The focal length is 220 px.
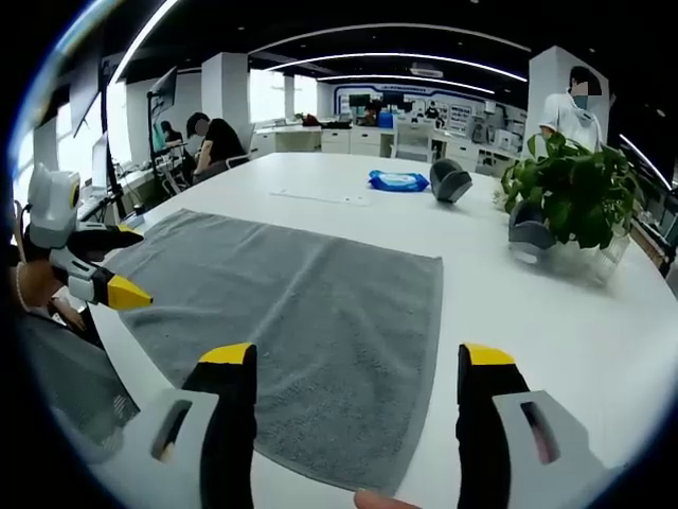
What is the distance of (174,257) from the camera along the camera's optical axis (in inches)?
13.36

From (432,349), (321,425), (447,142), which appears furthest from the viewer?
(447,142)

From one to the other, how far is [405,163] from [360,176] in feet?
1.032

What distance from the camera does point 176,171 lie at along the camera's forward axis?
170.9cm

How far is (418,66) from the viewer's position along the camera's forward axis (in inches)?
162.80

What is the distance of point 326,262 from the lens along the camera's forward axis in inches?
13.42

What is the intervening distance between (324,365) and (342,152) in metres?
2.870

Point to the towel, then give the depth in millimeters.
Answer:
[307, 308], 264 millimeters

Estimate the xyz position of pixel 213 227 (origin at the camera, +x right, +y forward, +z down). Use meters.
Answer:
(-0.312, 0.438, -0.045)

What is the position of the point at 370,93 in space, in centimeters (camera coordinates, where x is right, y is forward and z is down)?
(53.4, 524.7, -433.4)

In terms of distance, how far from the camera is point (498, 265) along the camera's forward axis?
34.1 centimetres

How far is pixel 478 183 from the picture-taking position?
0.760 m

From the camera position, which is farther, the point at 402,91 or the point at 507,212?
the point at 402,91

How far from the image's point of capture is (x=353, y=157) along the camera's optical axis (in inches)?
39.60

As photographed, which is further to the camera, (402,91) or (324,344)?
(402,91)

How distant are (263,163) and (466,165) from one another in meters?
2.290

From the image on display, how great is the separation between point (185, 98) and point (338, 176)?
439.8 cm

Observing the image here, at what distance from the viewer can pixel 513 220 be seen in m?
0.429
